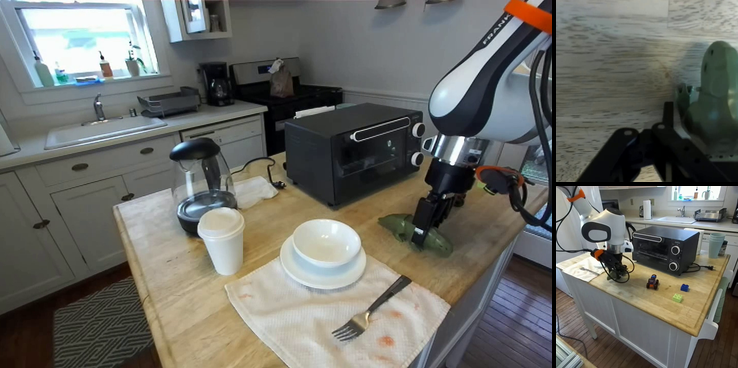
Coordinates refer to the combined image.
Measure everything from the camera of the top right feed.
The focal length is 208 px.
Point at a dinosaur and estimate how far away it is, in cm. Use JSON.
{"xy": [720, 83], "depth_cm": 13.1}
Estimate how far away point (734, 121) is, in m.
0.132
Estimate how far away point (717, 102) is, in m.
0.133
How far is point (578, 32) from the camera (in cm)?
13.4
